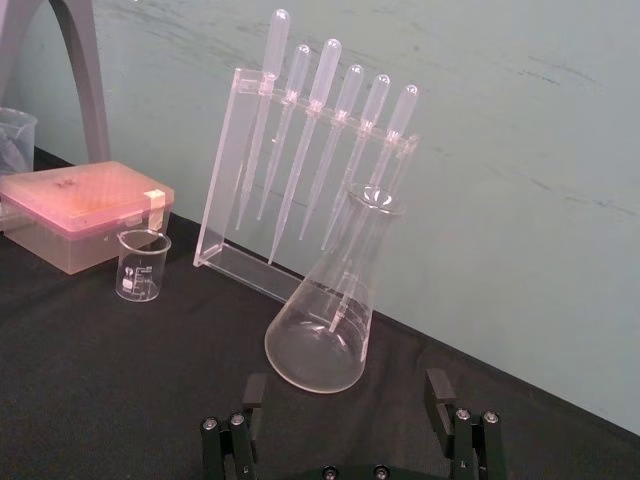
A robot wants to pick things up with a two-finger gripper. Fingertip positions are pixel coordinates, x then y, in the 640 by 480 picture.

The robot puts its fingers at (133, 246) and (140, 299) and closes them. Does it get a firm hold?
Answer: Yes

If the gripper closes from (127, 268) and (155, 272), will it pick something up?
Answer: No

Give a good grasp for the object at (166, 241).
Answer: [[100, 267], [179, 274]]

